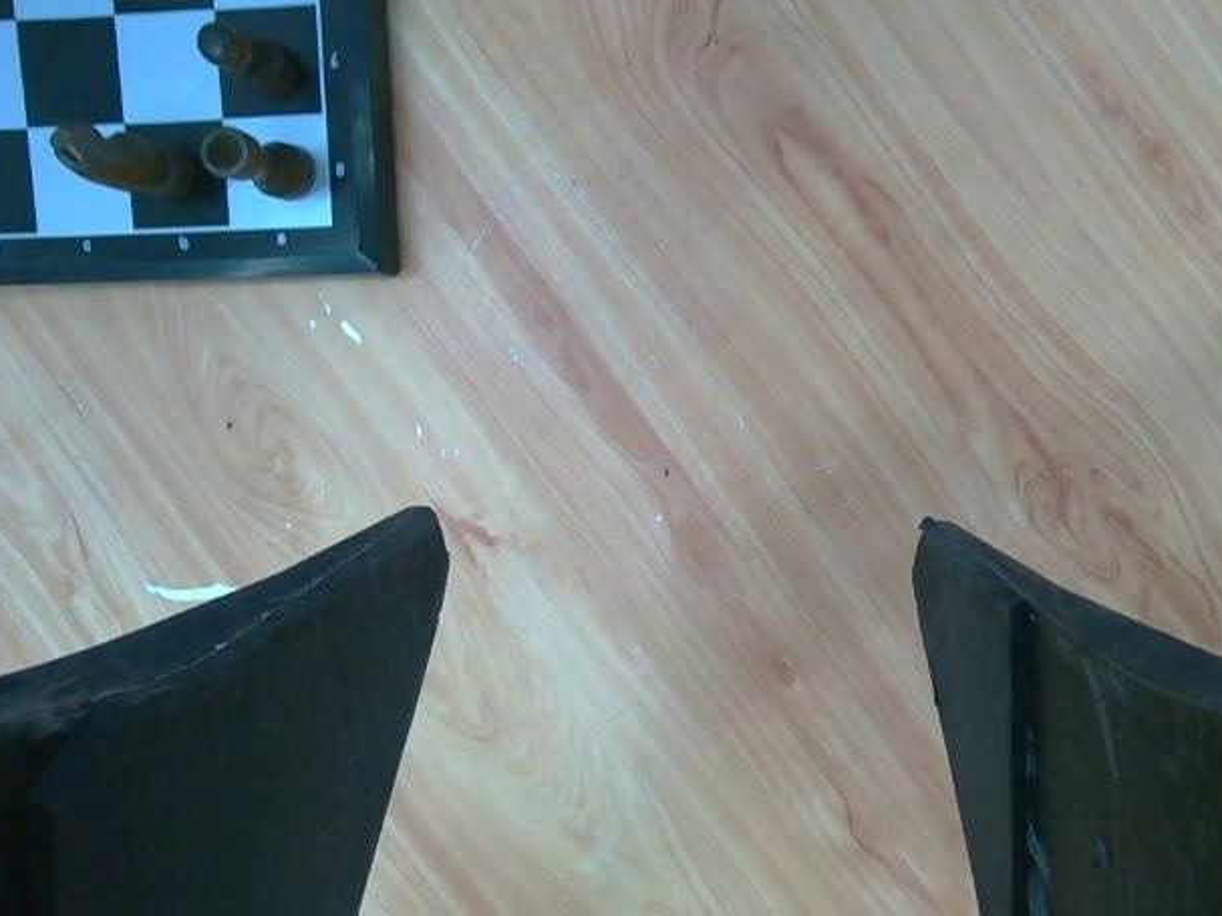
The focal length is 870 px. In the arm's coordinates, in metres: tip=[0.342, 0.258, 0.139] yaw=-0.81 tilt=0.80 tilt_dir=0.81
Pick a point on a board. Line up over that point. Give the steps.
Board: pixel (39, 45)
Spot straight below the gripper: (716, 455)
Gap right in the picture ≈ -0.204 m
Gap up in the picture ≈ 0.127 m
Picture right, in the arm's axes = (cos(yaw), sin(yaw)) = (cos(-0.81), sin(-0.81)) = (0.689, -0.724)
Picture up, in the arm's axes = (-sin(yaw), cos(yaw)) = (0.724, 0.689)
Move = gap right × picture right + gap up × picture up = -0.204 × (0.689, -0.724) + 0.127 × (0.724, 0.689) = (-0.049, 0.235) m
Target = tip + move = (0.342, 0.258) + (-0.049, 0.235) = (0.293, 0.493) m
Distance to move = √((-0.049)² + 0.235²) = 0.240 m
Lined up before the move (within 0.02 m)? 0.240 ≥ 0.02, so no
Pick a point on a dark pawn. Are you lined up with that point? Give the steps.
Dark pawn: pixel (252, 59)
Spot straight below the gripper: (716, 455)
Gap right in the picture ≈ -0.127 m
Gap up in the picture ≈ 0.114 m
Picture right, in the arm's axes = (cos(yaw), sin(yaw)) = (cos(-0.81), sin(-0.81)) = (0.689, -0.724)
Picture up, in the arm's axes = (-sin(yaw), cos(yaw)) = (0.724, 0.689)
Move = gap right × picture right + gap up × picture up = -0.127 × (0.689, -0.724) + 0.114 × (0.724, 0.689) = (-0.005, 0.170) m
Target = tip + move = (0.342, 0.258) + (-0.005, 0.170) = (0.337, 0.428) m
Distance to move = √((-0.005)² + 0.170²) = 0.170 m
Lined up (within 0.02 m)? 0.170 ≥ 0.02, so no
